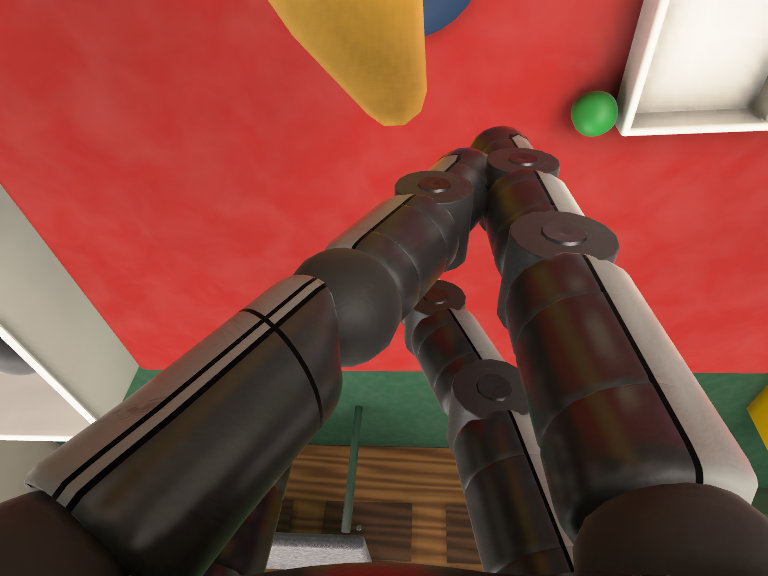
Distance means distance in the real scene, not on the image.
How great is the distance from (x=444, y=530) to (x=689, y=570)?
2365 millimetres

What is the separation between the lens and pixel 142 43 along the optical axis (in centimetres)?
33.1

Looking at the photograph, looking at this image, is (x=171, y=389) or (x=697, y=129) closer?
(x=171, y=389)

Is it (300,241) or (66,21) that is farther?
(300,241)

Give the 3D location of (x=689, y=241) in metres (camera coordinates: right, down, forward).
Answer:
(0.266, -0.040, 0.426)

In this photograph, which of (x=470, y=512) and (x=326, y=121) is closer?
(x=470, y=512)

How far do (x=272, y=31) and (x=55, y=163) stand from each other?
0.227 meters

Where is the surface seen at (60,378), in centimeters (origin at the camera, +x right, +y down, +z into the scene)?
(-81.3, 22.7, 123.0)

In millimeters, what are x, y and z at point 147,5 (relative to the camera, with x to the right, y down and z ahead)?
(-152, -181, 314)

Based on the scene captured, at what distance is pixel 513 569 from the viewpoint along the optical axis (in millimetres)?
76

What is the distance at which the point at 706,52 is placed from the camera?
310mm

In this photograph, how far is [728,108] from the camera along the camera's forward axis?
335 mm

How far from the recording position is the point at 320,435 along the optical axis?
94.68 inches

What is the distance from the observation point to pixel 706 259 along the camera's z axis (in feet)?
1.441

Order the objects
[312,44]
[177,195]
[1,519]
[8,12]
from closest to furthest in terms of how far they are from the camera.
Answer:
[1,519], [312,44], [8,12], [177,195]

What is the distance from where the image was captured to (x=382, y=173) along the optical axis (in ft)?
1.294

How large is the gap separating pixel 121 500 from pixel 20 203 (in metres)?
0.508

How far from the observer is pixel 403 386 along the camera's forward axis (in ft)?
6.689

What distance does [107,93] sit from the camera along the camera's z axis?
35.9 cm

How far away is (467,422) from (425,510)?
2335 mm

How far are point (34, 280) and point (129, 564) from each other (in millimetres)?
1369

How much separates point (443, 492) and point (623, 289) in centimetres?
240.0

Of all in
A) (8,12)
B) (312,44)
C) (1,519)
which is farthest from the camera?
(8,12)
